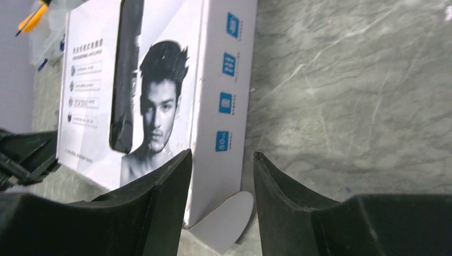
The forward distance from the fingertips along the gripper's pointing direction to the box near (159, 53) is 8.0 cm.
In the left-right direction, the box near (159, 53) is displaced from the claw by 5.1 cm to the left.
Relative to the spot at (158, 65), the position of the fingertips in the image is lower.
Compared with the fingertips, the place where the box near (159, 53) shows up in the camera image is higher.
